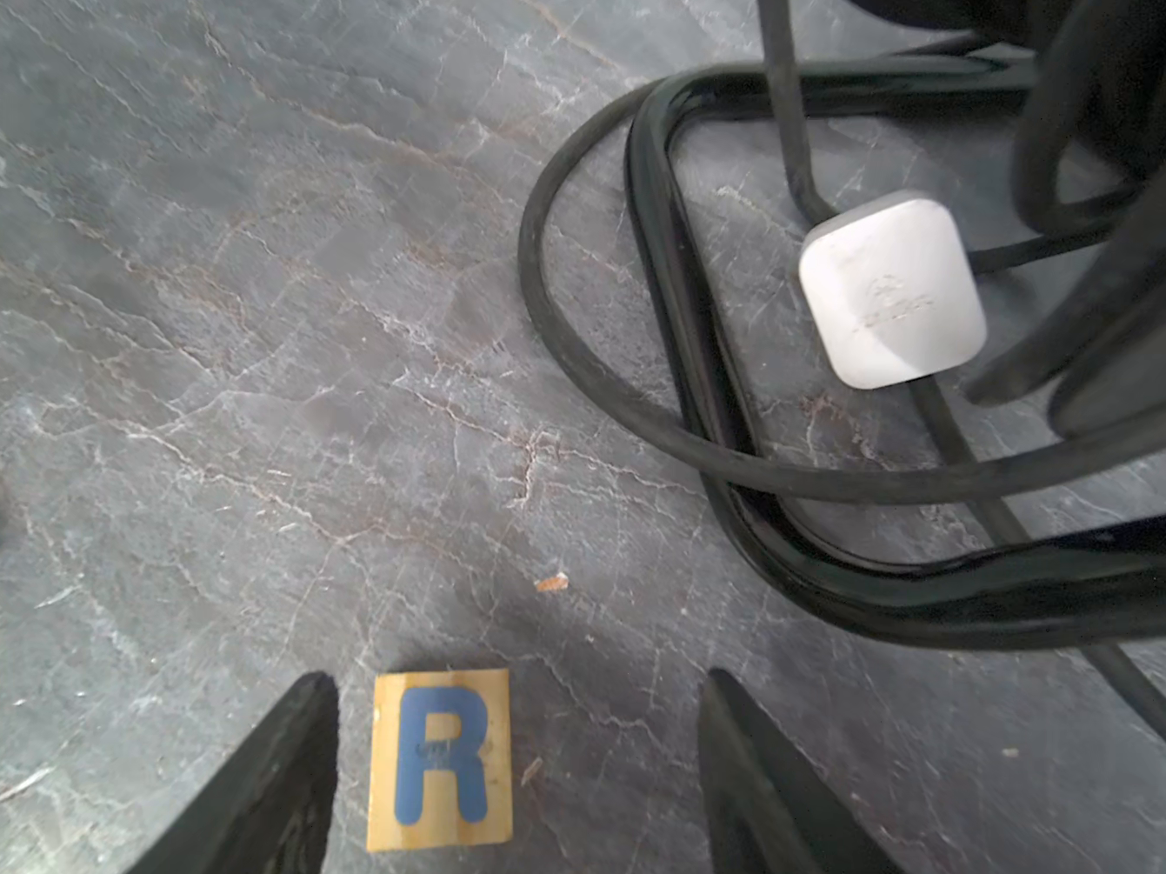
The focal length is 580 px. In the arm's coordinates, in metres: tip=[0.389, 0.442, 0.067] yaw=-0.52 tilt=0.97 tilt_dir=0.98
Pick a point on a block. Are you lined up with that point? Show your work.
Block: at (441, 770)
Where the gripper would land if lowered vertically: (503, 722)
Gap right in the picture ≈ -0.013 m
Gap up in the picture ≈ -0.008 m
Picture right, in the arm's axes = (cos(yaw), sin(yaw)) = (cos(-0.52), sin(-0.52)) = (0.868, -0.497)
Picture up, in the arm's axes = (-sin(yaw), cos(yaw)) = (0.497, 0.868)
Move = gap right × picture right + gap up × picture up = -0.013 × (0.868, -0.497) + (-0.008) × (0.497, 0.868) = (-0.015, 0.000) m
Goal = tip + move = (0.389, 0.442) + (-0.015, 0.000) = (0.374, 0.442) m
Length of the move = √((-0.015)² + 0.000²) = 0.015 m
Lined up (within 0.02 m)? 0.015 < 0.02, so yes
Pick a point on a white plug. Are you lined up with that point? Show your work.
White plug: at (882, 259)
Where the gripper would land if lowered vertically: (503, 722)
Gap right in the picture ≈ 0.105 m
Gap up in the picture ≈ 0.110 m
Picture right, in the arm's axes = (cos(yaw), sin(yaw)) = (cos(-0.52), sin(-0.52)) = (0.868, -0.497)
Picture up, in the arm's axes = (-sin(yaw), cos(yaw)) = (0.497, 0.868)
Move = gap right × picture right + gap up × picture up = 0.105 × (0.868, -0.497) + 0.110 × (0.497, 0.868) = (0.146, 0.043) m
Goal = tip + move = (0.389, 0.442) + (0.146, 0.043) = (0.535, 0.485) m
Length of the move = √(0.146² + 0.043²) = 0.152 m
Lined up (within 0.02 m)? 0.152 ≥ 0.02, so no
